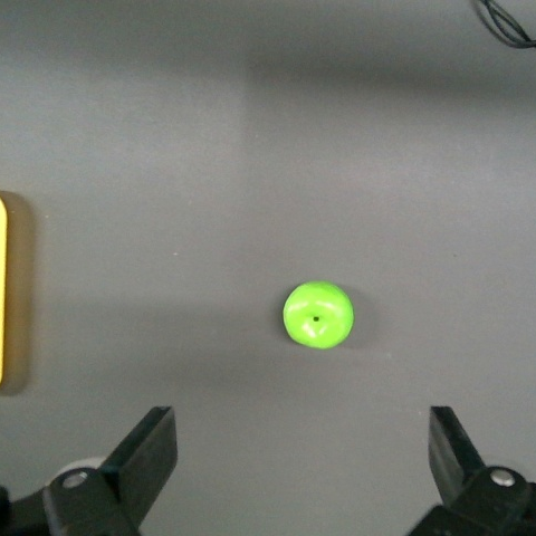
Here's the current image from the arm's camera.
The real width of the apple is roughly 3 in.
